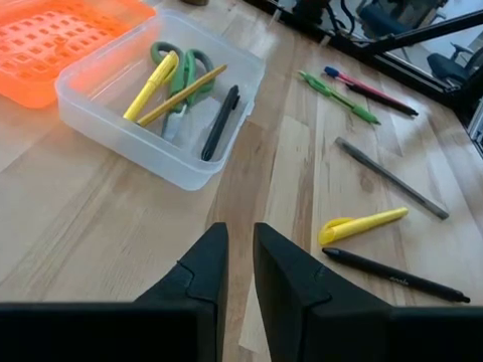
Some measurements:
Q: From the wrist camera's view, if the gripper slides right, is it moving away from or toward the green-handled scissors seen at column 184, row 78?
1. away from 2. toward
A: 1.
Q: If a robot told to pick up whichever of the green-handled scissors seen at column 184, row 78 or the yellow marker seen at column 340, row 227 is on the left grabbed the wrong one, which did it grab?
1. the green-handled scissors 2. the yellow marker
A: 2.
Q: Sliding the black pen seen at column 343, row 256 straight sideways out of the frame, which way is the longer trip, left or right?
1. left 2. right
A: 1.
